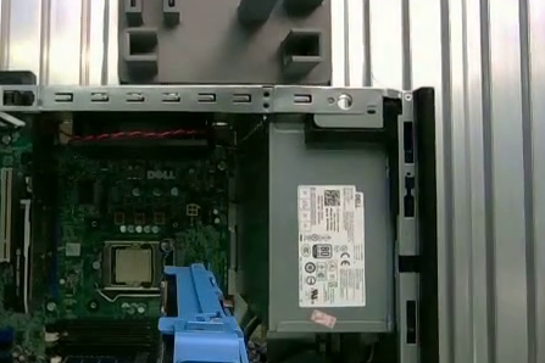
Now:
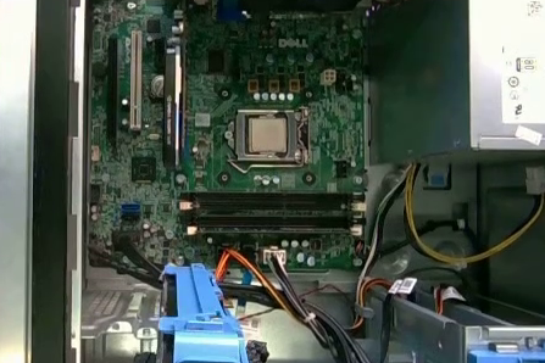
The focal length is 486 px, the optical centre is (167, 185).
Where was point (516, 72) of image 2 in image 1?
[312, 258]
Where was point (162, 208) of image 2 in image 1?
[34, 335]
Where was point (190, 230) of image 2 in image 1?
[54, 362]
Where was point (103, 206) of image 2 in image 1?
out of view
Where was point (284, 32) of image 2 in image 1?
[152, 164]
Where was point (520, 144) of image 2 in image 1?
[315, 327]
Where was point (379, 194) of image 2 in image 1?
[245, 318]
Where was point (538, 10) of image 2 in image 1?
[334, 199]
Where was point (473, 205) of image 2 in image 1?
hidden
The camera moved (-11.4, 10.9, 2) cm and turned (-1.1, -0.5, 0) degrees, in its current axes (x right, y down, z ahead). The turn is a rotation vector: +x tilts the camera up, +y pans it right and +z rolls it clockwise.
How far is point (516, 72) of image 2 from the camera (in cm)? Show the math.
Same point in image 1: (312, 258)
Lens distortion: small
Corrected for the turn = (312, 258) rotated by (1.1, 0.5, 0) degrees = (316, 249)
Disparity in x = 316 - 516 = -200 px
Pixels from centre = 316 - 167 = 149 px
Depth = (focal length * move right - pixels from centre * move ahead) / disparity = (486 * (-11.4) - 149 * 2) / (-200) = (-5540.4 - 298) / (-200) = -5838.4 / (-200) = 29.2 cm
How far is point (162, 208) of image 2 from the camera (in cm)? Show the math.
Same point in image 1: (34, 335)
Lens distortion: small
Corrected for the turn = (34, 335) rotated by (1.1, 0.5, 0) degrees = (39, 325)
Disparity in x = 39 - 162 = -123 px
Pixels from centre = 39 - 167 = -128 px
Depth = (focal length * move right - pixels from centre * move ahead) / disparity = (486 * (-11.4) - (-128) * 2) / (-123) = (-5540.4 - (-256)) / (-123) = -5284.4 / (-123) = 43.0 cm
